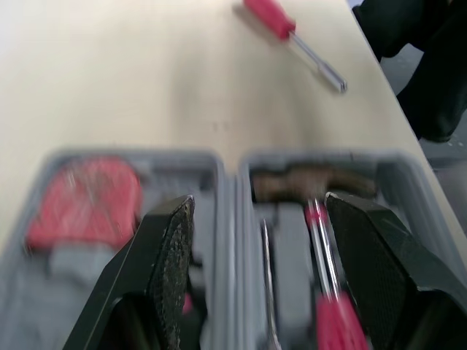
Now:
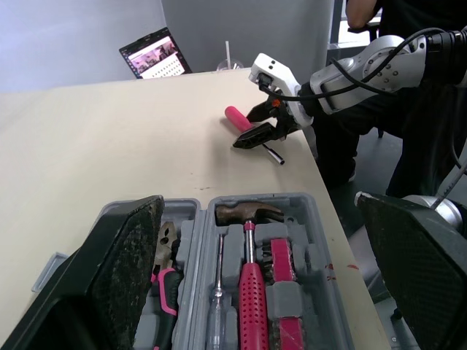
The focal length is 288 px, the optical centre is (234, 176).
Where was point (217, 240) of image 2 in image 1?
[261, 241]
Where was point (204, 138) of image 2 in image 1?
[211, 35]
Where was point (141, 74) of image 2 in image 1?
out of view
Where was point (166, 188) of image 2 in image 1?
[158, 125]
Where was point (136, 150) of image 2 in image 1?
[99, 49]
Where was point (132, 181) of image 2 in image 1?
[95, 106]
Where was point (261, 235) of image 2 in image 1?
hidden
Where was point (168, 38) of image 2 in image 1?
out of view
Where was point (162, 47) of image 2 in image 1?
out of view
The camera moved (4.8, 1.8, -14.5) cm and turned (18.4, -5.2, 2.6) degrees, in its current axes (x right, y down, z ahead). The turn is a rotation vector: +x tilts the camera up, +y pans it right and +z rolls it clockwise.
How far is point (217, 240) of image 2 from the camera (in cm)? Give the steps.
Match in image 1: (261, 241)
Lens distortion: small
Without the rotation = (261, 241) rotated by (-18.4, 5.2, -2.6) degrees = (299, 350)
Parallax in y = 350 - 240 = 110 px
Pixels from centre = 350 - 176 = 174 px
Depth = (focal length · move down - pixels from centre · move ahead) / parallax = (288 · 1.8 - 174 · (-14.5)) / 110 = (518.4 - (-2523)) / 110 = 3041.4 / 110 = 27.6 cm
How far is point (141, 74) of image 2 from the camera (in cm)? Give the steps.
Match in image 1: out of view, so can't triangulate
Depth by eye ≈ 100.1 cm
